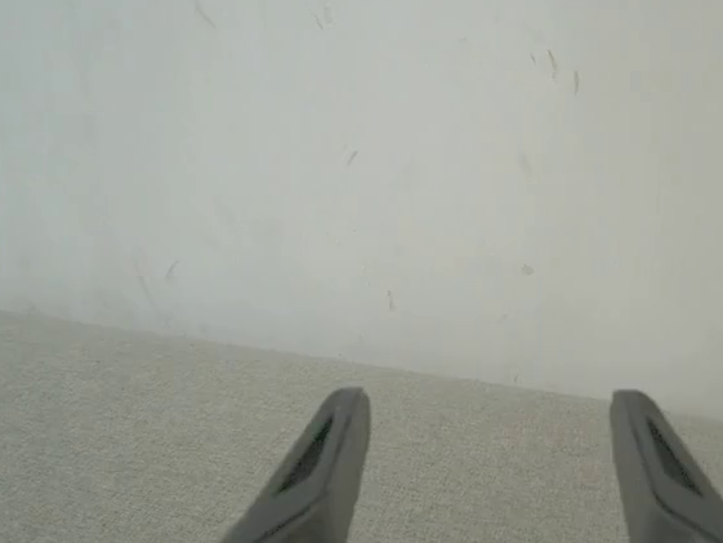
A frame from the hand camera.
Q: How far back from the lens is the surface at (431, 493)?
(a) 92.7cm (b) 45.5cm (c) 64.9cm (d) 31.9cm
A: d
Q: Estimate, in the real 3D scene, the distance from the surface at (431, 493) to the surface at (166, 209).
(a) 107.4cm (b) 67.5cm (c) 42.5cm
A: c
Q: What's the distance to the surface at (93, 191) from the camera position?
(a) 67.1cm (b) 40.8cm
A: a
Q: How far is the surface at (184, 475) from where the picture was taken?
(a) 57.3cm (b) 94.8cm (c) 34.6cm
A: c
Q: Which one is more in the foreground, the surface at (103, 164) or the surface at (496, 283)?
(a) the surface at (496, 283) (b) the surface at (103, 164)
A: a
Q: Please report the distance between the lens and the surface at (182, 403).
(a) 28.1cm (b) 42.1cm
A: b
